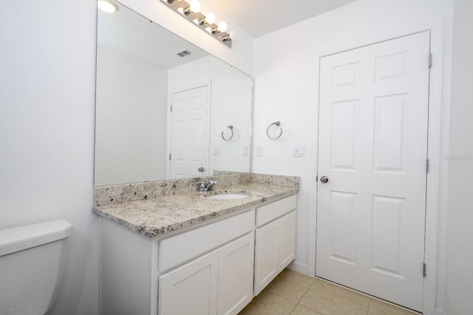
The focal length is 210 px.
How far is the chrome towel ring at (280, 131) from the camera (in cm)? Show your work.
Edges: (274, 121), (274, 140)
Physical size ≈ 18.4 cm
Apparent size = 140 − 121 = 19 px
Distance from the camera = focal length × physical size / apparent size = 210 × 18.4 / 19 = 203.4 cm
